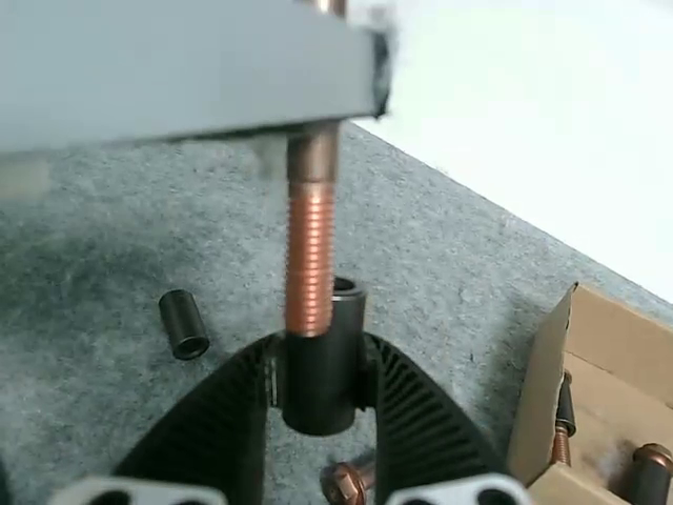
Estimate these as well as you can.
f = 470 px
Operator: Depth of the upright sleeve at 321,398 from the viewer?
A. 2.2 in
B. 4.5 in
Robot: B.
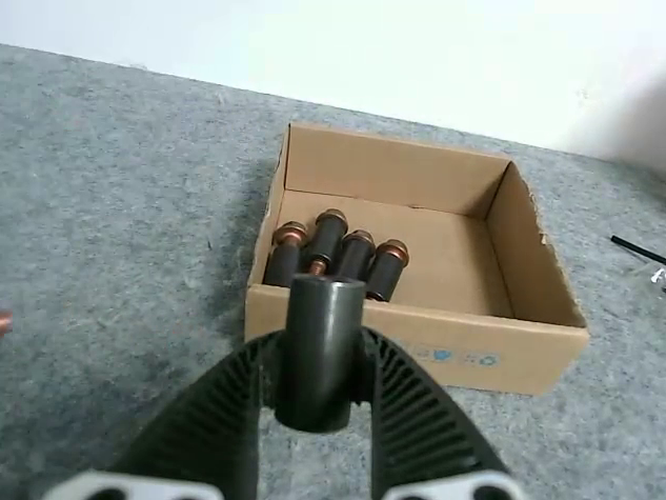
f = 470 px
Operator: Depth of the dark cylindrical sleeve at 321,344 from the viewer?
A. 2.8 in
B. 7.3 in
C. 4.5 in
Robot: C.
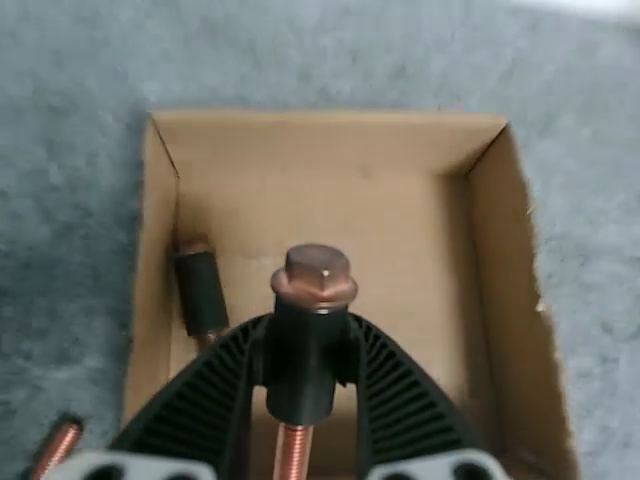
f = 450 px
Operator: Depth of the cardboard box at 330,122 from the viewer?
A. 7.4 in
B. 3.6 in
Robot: A.
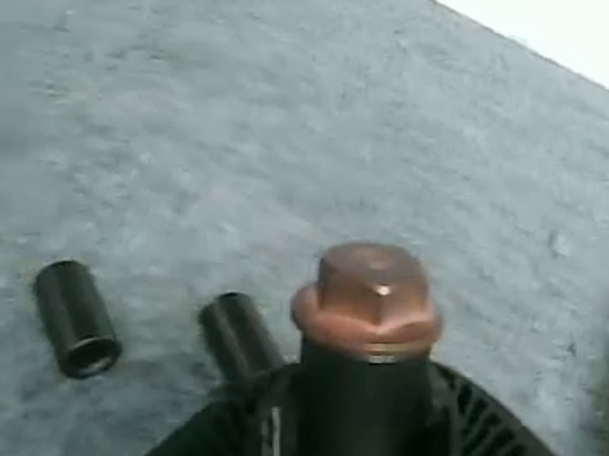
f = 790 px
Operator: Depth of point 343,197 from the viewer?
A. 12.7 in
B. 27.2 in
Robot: A.
